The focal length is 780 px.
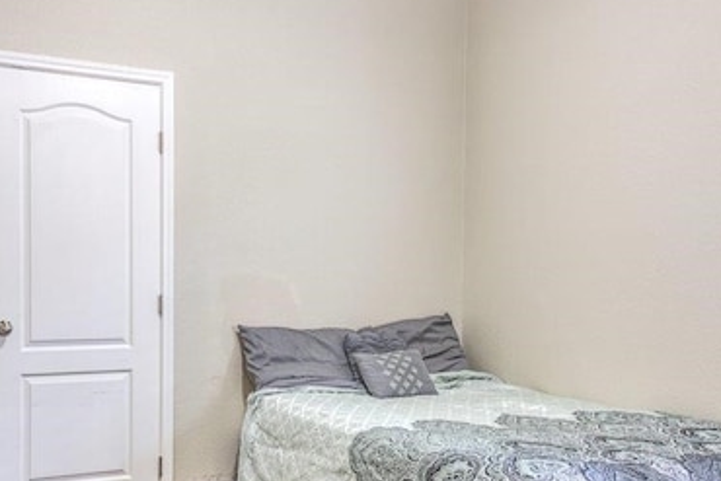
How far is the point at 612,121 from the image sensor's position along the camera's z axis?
359cm

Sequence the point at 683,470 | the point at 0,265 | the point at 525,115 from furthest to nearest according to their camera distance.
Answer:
1. the point at 525,115
2. the point at 0,265
3. the point at 683,470

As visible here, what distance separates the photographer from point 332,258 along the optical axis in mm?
4094

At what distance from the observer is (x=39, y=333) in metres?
3.32

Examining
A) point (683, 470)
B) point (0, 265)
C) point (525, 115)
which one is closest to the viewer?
point (683, 470)

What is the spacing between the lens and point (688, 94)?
3264mm

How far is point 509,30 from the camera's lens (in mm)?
4237

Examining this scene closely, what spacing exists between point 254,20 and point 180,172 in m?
0.86

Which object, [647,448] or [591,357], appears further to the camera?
[591,357]

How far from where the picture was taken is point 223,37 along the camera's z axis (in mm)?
3854

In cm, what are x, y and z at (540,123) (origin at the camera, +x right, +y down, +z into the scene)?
(89, -57, 399)

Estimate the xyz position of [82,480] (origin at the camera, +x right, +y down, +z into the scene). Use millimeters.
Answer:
(-1234, 1064, 3366)

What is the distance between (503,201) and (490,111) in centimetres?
51

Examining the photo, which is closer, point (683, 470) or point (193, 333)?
point (683, 470)

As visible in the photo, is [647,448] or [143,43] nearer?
[647,448]

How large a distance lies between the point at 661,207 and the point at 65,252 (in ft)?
8.39

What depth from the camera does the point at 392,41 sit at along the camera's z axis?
4.33 metres

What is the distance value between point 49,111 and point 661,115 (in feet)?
8.56

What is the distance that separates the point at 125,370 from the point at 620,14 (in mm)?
2728

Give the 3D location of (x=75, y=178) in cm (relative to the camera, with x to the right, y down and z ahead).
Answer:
(-126, -27, 344)

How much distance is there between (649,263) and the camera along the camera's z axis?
337 cm

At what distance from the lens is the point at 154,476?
11.6ft

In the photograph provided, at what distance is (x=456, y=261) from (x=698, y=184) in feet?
5.09
